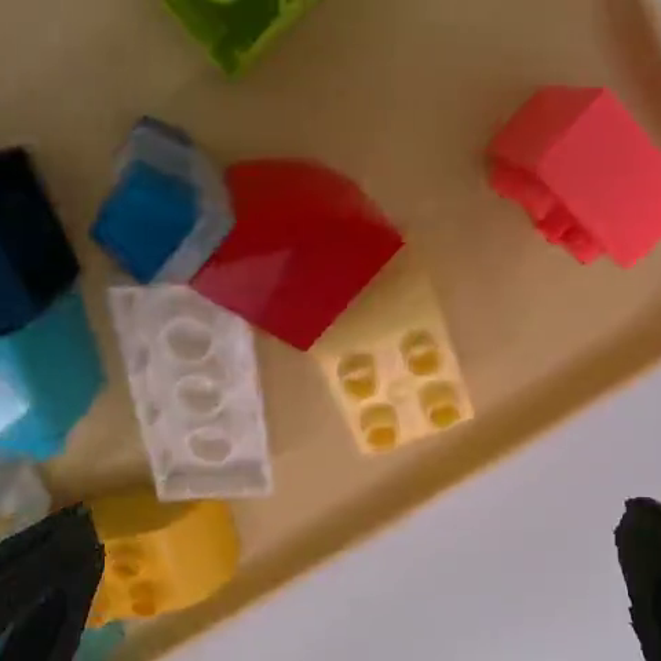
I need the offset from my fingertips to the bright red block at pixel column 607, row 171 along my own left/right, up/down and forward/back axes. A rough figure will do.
0.05 meters right, 0.05 meters up and 0.04 meters forward, gripper frame.
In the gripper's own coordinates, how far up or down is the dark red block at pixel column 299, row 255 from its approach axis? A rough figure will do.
0.04 meters up.
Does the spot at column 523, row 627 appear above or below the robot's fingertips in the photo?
In the photo, the spot at column 523, row 627 is below the robot's fingertips.
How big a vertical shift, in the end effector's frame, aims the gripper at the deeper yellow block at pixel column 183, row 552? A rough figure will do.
Approximately 0.06 meters down.
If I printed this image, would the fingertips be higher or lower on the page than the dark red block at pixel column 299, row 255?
The fingertips are lower in the image.
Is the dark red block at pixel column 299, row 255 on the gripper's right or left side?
Left for the dark red block at pixel column 299, row 255.
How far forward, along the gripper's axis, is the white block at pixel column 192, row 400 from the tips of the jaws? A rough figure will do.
That'd be 0.05 meters.
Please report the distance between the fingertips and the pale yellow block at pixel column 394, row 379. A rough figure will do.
Approximately 0.05 meters.
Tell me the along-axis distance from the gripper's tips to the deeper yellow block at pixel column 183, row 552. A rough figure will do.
Something like 0.05 meters.
